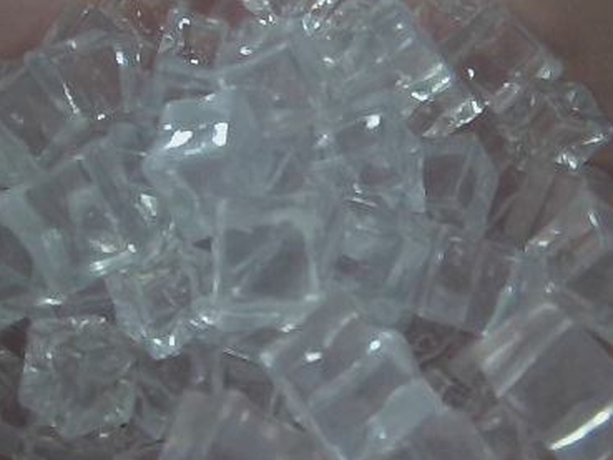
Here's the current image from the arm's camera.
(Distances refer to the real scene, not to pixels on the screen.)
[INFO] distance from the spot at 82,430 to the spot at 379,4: 14 cm
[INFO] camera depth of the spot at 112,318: 17 cm
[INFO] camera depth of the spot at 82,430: 16 cm
